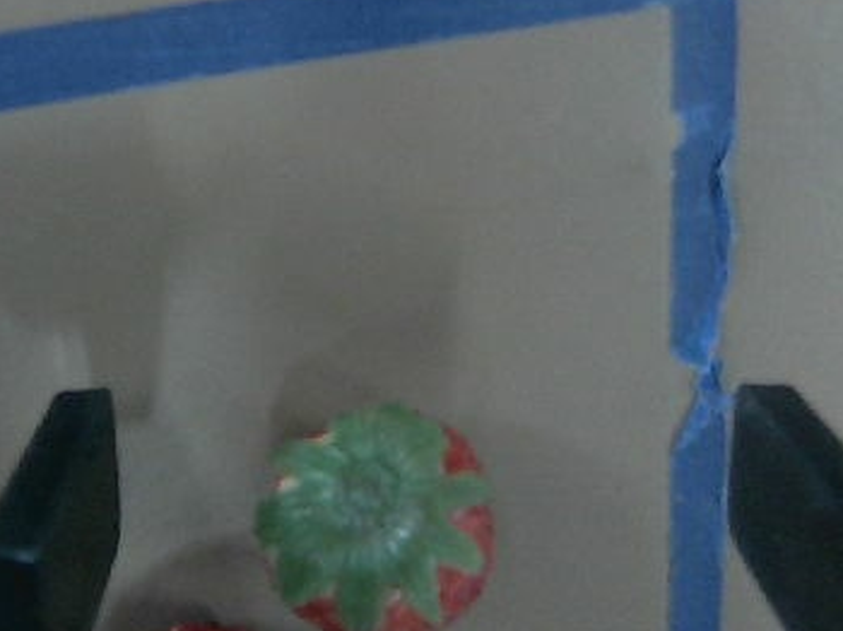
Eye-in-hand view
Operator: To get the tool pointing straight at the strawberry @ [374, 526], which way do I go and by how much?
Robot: 0.7 centimeters to the left, 0.4 centimeters down
